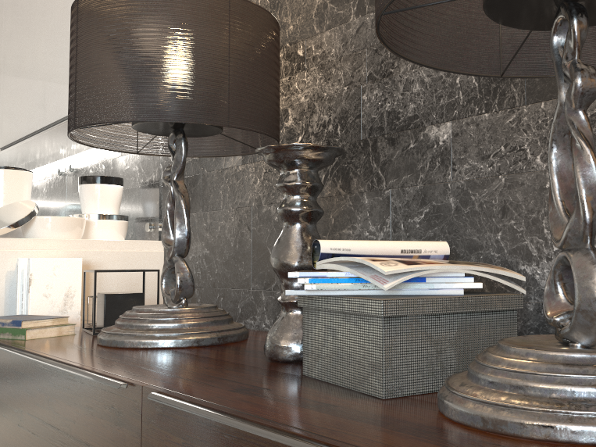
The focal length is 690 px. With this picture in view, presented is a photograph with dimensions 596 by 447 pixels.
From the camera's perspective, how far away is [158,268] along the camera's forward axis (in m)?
2.86

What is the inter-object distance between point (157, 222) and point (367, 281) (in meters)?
1.80

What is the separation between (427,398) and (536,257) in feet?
1.61

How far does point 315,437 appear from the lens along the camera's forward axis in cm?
87

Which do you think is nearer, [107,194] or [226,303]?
[226,303]

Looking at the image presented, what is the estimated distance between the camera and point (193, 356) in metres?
1.66

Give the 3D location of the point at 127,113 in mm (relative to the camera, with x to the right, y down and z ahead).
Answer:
(-424, -277, 1787)

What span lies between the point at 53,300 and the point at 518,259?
5.58 feet

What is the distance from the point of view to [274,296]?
222 centimetres

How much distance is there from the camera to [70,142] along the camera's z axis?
3.31 metres

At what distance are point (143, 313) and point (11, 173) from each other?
122 centimetres

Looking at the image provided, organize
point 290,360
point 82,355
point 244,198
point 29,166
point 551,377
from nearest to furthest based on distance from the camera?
point 551,377, point 290,360, point 82,355, point 244,198, point 29,166

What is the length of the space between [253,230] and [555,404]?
5.23 feet

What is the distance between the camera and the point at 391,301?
3.59 feet

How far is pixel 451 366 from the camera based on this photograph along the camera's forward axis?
45.2 inches

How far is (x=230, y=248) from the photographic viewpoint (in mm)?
2449

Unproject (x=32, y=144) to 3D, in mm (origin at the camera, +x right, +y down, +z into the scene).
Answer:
(-1235, -370, 3390)

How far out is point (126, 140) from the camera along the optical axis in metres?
2.29

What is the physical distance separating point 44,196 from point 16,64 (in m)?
0.91

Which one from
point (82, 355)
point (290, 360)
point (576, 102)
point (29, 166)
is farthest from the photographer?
point (29, 166)

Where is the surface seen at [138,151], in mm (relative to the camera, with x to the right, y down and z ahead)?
(-510, -232, 2296)

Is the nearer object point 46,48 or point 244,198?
point 244,198

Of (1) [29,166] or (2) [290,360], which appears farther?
(1) [29,166]
